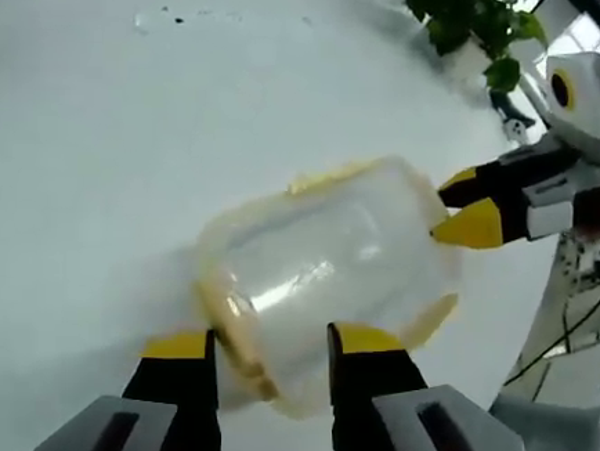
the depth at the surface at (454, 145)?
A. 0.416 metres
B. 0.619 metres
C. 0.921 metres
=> A
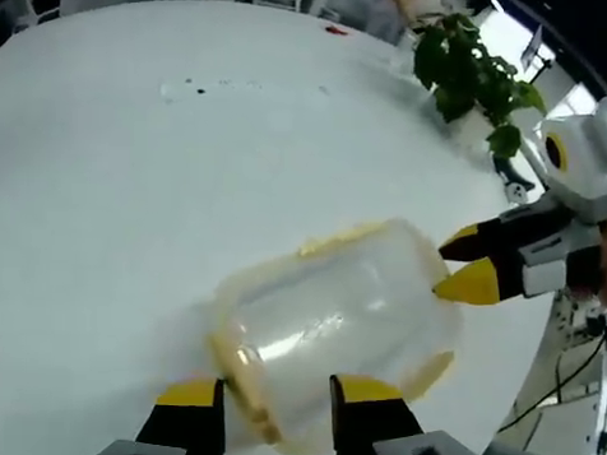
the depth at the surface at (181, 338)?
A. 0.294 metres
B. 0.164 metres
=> B
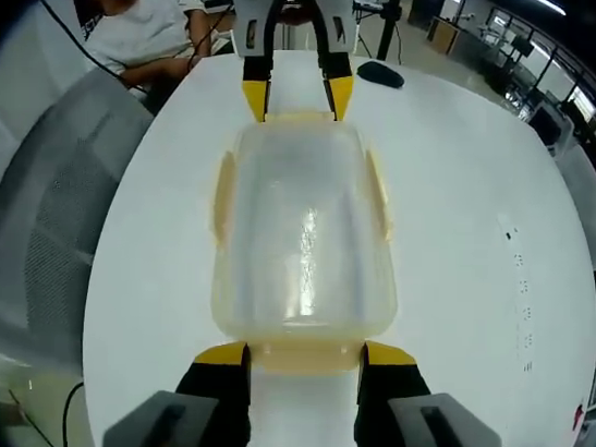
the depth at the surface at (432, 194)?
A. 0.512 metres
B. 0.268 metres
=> B
